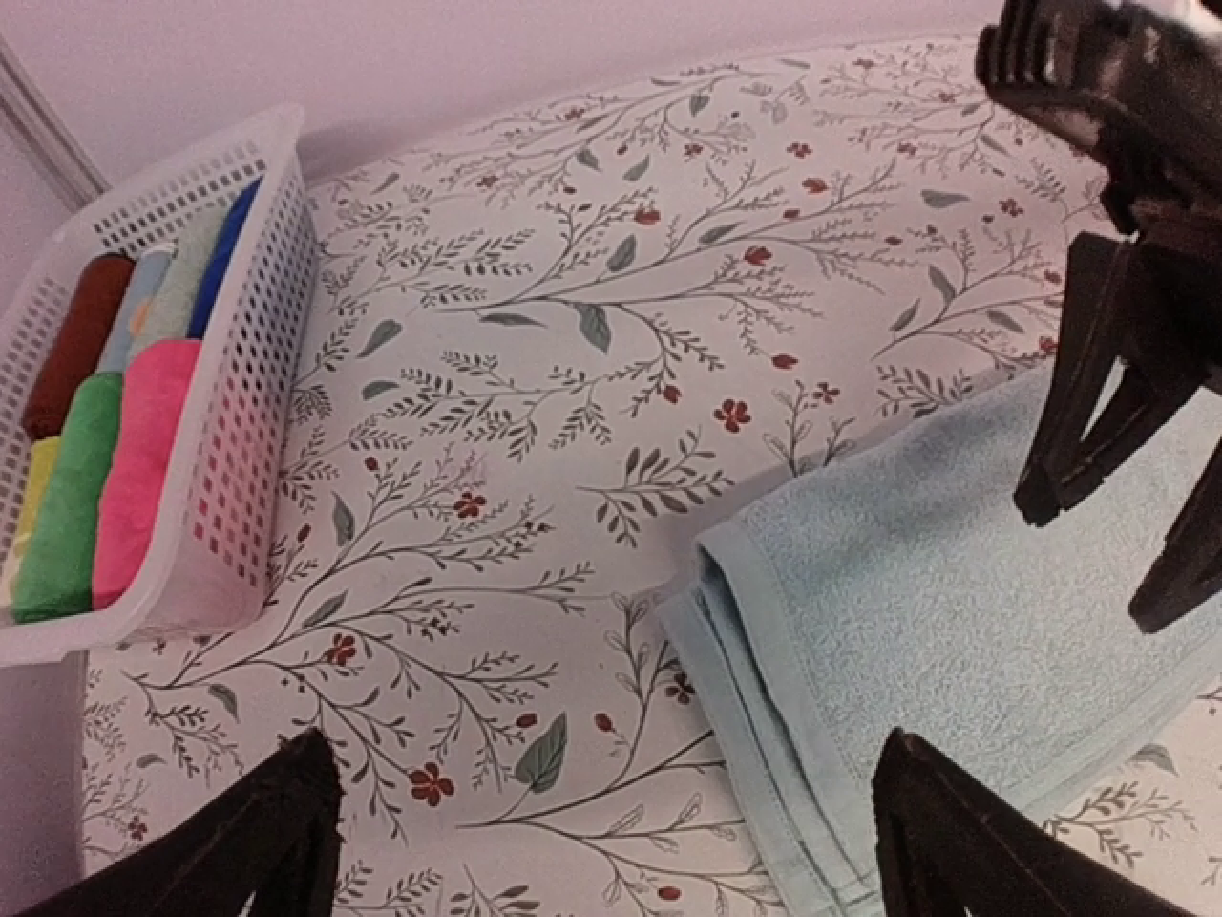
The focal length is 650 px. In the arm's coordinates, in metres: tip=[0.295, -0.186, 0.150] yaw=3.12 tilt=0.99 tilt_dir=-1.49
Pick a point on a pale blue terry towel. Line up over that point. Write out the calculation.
Pale blue terry towel: pixel (884, 593)
Spot straight below the gripper: (669, 789)
Gap right in the picture: about 0.088 m
Gap up in the picture: about 0.068 m
Picture right, in the arm's axes = (cos(yaw), sin(yaw)) = (cos(3.12), sin(3.12)) = (-1.000, 0.022)
Picture up, in the arm's axes = (-sin(yaw), cos(yaw)) = (-0.022, -1.000)
Move = gap right * picture right + gap up * picture up = 0.088 * (-1.000, 0.022) + 0.068 * (-0.022, -1.000) = (-0.089, -0.066) m
Goal = tip + move = (0.295, -0.186) + (-0.089, -0.066) = (0.206, -0.252) m
Length of the move = sqrt((-0.089)^2 + (-0.066)^2) = 0.111 m
Lined up already (within 0.02 m)? 0.111 >= 0.02, so no
